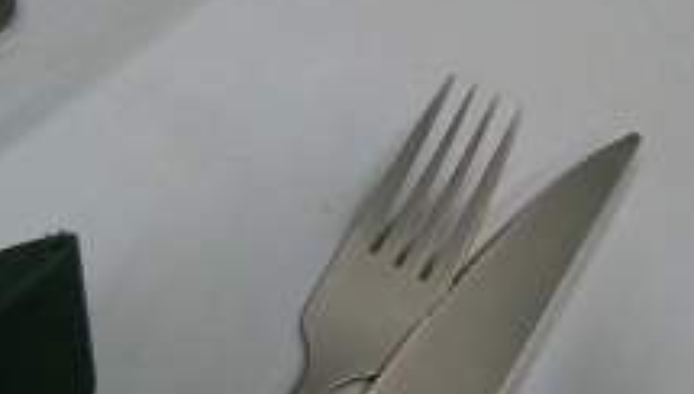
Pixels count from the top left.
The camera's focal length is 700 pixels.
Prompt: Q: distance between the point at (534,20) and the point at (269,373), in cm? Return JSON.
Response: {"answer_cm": 12.4}

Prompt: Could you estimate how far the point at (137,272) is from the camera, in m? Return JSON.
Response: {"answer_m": 0.140}

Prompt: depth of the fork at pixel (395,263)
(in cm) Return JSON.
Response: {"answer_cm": 14.5}

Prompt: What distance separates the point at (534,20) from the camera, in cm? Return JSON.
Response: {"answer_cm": 19.4}

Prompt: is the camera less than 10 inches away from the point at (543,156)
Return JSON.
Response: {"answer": true}

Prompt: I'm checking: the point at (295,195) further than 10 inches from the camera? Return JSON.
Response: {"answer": false}

